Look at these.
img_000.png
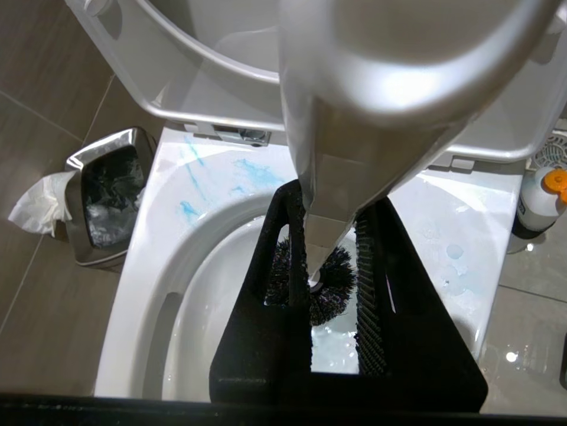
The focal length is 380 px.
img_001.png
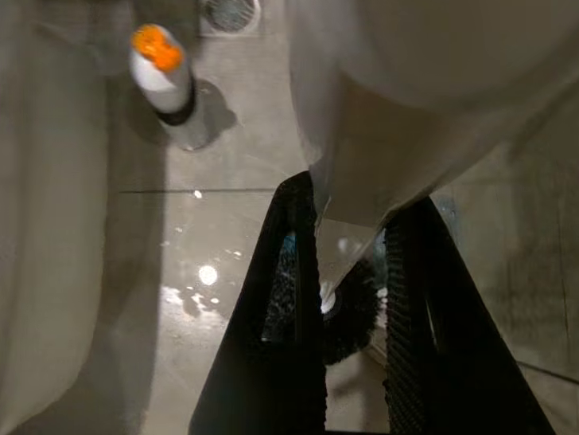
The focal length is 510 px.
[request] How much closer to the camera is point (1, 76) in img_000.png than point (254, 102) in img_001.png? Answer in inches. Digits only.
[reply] 8
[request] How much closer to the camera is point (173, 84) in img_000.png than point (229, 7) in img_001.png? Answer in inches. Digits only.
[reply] 17
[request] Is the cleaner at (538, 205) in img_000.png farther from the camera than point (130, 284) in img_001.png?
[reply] no
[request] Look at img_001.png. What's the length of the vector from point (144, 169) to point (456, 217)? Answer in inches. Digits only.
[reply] 18
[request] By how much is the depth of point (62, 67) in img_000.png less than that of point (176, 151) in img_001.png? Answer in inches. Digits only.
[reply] 5
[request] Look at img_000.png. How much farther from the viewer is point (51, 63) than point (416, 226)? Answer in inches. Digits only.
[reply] 10
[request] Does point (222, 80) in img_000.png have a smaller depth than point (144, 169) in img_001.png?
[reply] yes
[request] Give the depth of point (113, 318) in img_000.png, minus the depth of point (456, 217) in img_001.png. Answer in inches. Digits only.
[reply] -13
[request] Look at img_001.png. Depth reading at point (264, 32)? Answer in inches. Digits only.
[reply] 31
